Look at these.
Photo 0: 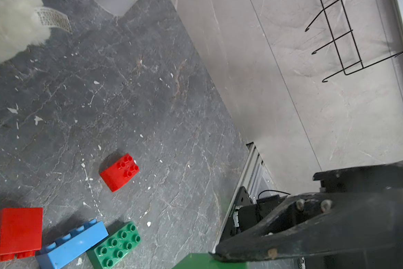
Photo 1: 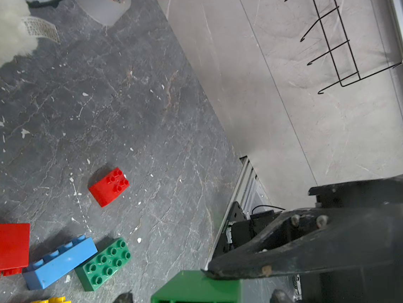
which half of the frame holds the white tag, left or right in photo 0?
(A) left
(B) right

(A)

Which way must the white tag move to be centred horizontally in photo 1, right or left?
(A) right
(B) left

(A)

